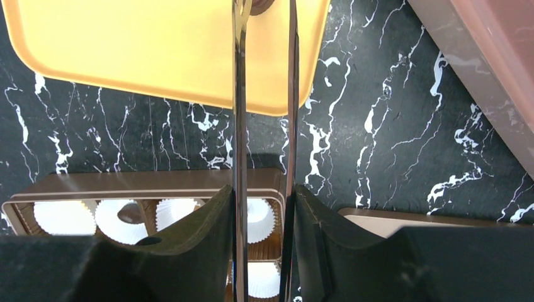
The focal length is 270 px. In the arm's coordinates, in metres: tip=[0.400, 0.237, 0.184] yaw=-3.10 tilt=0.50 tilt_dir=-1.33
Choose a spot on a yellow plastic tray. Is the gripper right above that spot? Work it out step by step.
Yellow plastic tray: pixel (149, 47)
Going straight down, the gripper lands at: (278, 118)
Offset right in the picture ≈ -0.133 m
Offset up in the picture ≈ 0.070 m
Picture right, in the arm's axes = (cos(yaw), sin(yaw)) = (cos(-3.10), sin(-3.10)) = (-0.999, -0.042)
Picture up, in the arm's axes = (-sin(yaw), cos(yaw)) = (0.042, -0.999)
Move = offset right × picture right + offset up × picture up = -0.133 × (-0.999, -0.042) + 0.070 × (0.042, -0.999) = (0.136, -0.064) m
Target = tip + move = (0.400, 0.237) + (0.136, -0.064) = (0.536, 0.173) m
Length of the move = √(0.136² + (-0.064)²) = 0.150 m
Lined up (within 0.02 m)? 0.150 ≥ 0.02, so no
